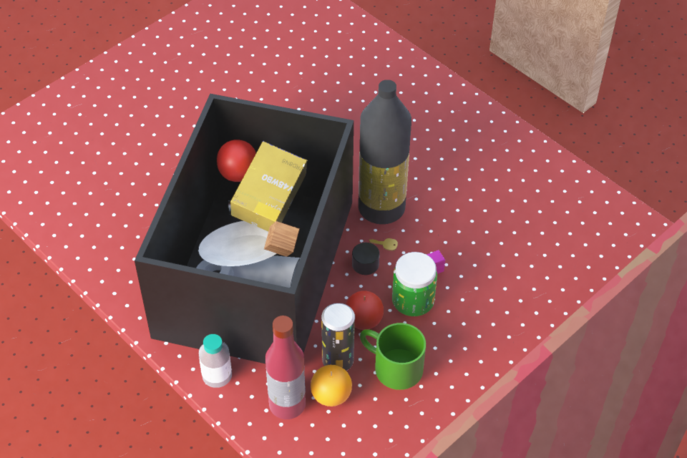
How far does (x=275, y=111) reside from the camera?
2.10m

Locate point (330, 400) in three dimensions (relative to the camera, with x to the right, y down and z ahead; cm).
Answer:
(-2.0, 27.5, 194.6)

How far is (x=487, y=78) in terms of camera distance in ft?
11.82

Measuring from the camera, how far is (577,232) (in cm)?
221.4

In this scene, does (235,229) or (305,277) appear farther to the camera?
(235,229)

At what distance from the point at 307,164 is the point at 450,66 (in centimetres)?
154.2

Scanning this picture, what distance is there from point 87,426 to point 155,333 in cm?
91.3

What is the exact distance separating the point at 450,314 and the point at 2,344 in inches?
54.30

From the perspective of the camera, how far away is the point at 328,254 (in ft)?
6.90

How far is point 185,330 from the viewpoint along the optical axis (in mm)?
2016

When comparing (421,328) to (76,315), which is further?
(76,315)

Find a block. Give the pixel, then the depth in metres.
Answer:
(281,239), 1.977 metres

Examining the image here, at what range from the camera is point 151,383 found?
2937 mm

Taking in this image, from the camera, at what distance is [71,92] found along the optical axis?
2.43 metres

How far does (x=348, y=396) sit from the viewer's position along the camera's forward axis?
196.1 centimetres

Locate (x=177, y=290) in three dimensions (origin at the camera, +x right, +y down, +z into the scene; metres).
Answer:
(-0.265, 0.097, 1.927)

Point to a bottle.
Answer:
(285,371)

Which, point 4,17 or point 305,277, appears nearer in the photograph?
point 305,277

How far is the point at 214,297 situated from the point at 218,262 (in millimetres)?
114
